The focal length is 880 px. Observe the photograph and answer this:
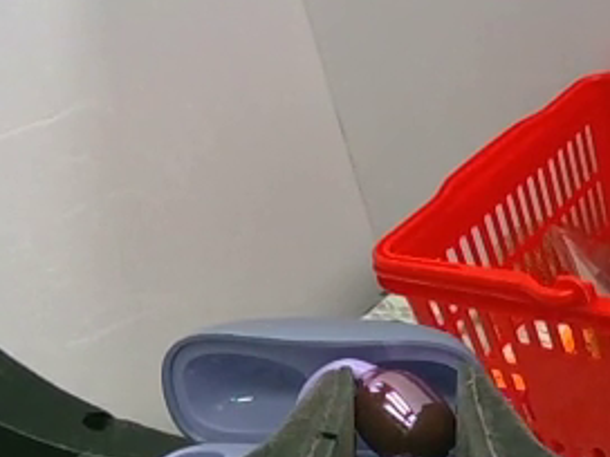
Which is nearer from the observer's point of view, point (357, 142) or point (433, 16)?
point (433, 16)

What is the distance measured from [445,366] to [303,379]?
0.028 meters

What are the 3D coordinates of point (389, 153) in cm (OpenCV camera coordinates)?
(9.3, -8.1, 95.7)

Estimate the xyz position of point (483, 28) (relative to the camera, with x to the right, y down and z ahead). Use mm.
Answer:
(163, -182, 797)

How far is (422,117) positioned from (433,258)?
35.1cm

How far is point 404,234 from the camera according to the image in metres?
0.562

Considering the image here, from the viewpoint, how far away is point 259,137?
0.909 m

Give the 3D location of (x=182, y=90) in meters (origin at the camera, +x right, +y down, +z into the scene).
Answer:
(-0.110, -0.126, 0.840)

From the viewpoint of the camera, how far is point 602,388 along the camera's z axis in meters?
0.489

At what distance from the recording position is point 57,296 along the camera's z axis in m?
0.780

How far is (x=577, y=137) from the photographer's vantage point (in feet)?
2.307

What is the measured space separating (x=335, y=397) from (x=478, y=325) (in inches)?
16.60

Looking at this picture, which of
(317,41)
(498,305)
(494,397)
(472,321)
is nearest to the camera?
(494,397)

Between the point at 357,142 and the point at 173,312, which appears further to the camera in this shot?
the point at 357,142

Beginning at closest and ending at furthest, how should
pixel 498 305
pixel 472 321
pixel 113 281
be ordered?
pixel 498 305
pixel 472 321
pixel 113 281

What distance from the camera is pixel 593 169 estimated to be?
2.377ft

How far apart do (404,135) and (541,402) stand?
1.475 feet

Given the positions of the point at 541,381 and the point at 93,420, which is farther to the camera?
the point at 541,381

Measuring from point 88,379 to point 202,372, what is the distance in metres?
0.672

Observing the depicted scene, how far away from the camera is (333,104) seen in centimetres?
97.5

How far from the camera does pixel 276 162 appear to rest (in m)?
0.929

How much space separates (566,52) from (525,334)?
338 mm

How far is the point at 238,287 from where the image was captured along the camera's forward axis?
913 millimetres
